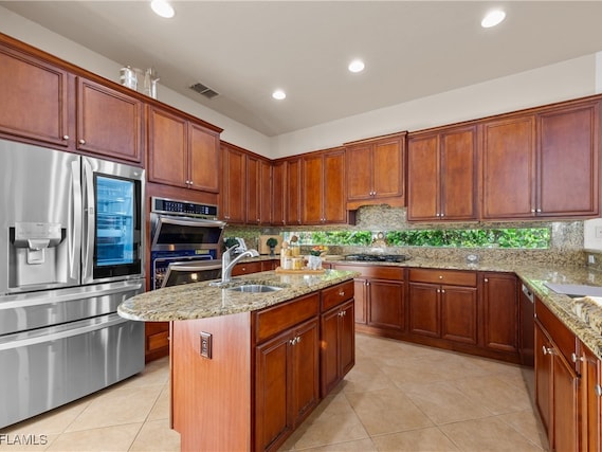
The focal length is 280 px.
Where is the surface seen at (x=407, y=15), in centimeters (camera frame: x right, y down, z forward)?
(89, -175, 228)

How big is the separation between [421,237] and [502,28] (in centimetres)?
238

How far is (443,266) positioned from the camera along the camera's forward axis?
306cm

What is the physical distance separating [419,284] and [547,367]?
1.67 meters

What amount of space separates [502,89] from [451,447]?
3.66 metres

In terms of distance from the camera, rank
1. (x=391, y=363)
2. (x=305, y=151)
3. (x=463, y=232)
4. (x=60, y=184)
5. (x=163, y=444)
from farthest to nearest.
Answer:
(x=305, y=151), (x=463, y=232), (x=391, y=363), (x=60, y=184), (x=163, y=444)

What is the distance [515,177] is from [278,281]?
2.75m

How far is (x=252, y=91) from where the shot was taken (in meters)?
3.60

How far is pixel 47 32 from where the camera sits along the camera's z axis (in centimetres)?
259

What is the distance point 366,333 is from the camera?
3.57 m

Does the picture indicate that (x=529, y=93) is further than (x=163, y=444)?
Yes

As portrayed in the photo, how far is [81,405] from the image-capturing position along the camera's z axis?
85.5 inches

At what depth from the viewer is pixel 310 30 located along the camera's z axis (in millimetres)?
2488

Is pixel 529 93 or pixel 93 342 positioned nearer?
pixel 93 342

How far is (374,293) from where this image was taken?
3.50 m

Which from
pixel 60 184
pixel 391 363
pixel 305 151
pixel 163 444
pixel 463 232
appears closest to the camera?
pixel 163 444

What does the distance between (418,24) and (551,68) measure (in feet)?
5.95

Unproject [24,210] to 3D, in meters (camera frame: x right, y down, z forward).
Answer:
(-1.85, -0.11, 1.96)

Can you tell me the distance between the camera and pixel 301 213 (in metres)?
4.54

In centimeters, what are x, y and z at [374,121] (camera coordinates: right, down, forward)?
(111, -158, 417)

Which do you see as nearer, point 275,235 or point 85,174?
point 85,174

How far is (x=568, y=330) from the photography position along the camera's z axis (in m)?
1.17

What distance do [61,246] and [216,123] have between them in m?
2.75
